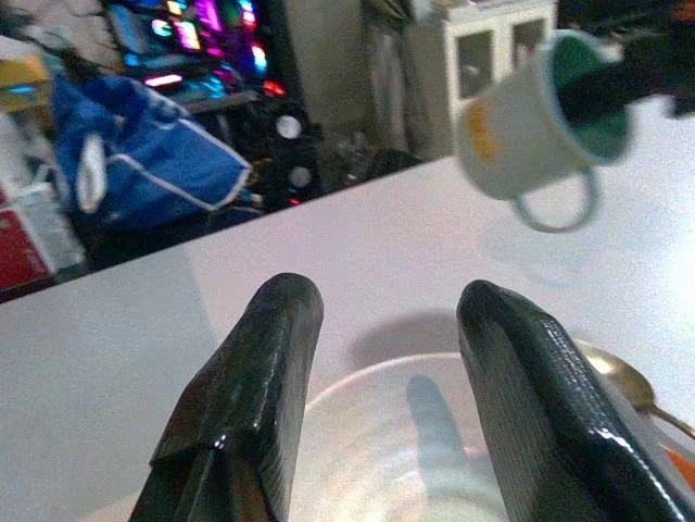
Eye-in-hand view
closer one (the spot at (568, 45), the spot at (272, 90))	spot at (568, 45)
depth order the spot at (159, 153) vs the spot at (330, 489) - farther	spot at (159, 153)
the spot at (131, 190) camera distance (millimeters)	666
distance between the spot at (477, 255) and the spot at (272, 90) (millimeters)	878
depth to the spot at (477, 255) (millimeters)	429
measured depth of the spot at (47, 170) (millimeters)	628
